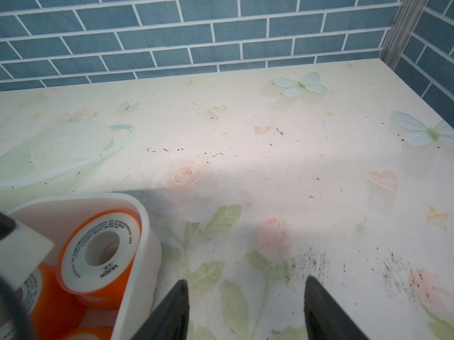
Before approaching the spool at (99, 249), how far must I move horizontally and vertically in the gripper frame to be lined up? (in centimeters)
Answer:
14.0 centimeters to the left, then 5.6 centimeters down
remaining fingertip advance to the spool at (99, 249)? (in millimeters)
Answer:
About 74 millimeters
